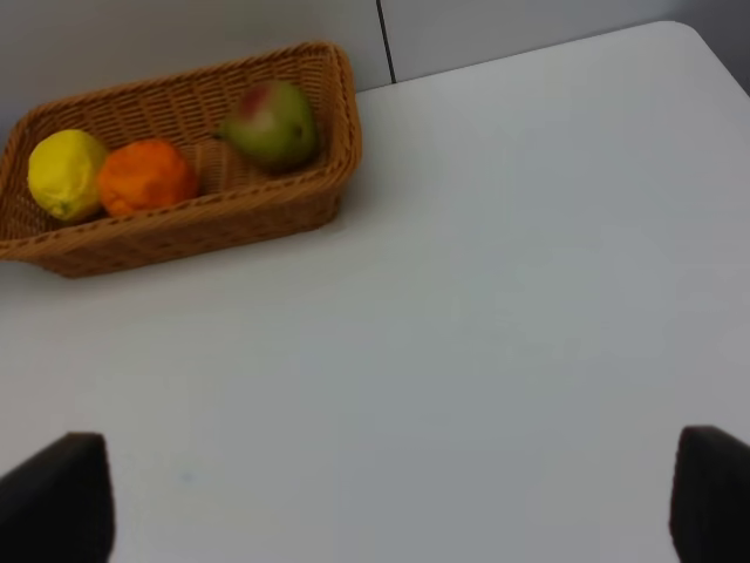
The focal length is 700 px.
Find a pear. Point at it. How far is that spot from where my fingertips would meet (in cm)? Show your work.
Where the fingertips would meet: pixel (400, 467), depth: about 12.0 cm
Pear: pixel (270, 126), depth: about 54.7 cm
Ahead = object depth - fingertip depth = 54.7 - 12.0 = 42.7 cm
Right of the fingertips: about -8.4 cm
Down from the fingertips: about -15.5 cm
Distance = sqrt(ahead^2 + right^2 + down^2) = sqrt(42.7^2 + (-8.4)^2 + (-15.5)^2) = 46.2 cm
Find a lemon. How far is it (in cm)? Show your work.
Pixel: (66, 161)
Edges: (59, 219), (71, 131)
Apparent size = sqrt((71 - 59)^2 + (219 - 131)^2) = 89 px
Actual size: about 7.3 cm
Depth = focal length * actual size / apparent size = 700 * 7.3 / 89 = 57.4 cm
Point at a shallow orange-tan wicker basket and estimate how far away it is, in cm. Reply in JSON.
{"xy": [246, 205], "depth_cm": 49.4}
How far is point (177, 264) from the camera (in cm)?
56.2
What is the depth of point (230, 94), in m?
0.627
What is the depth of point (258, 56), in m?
0.614
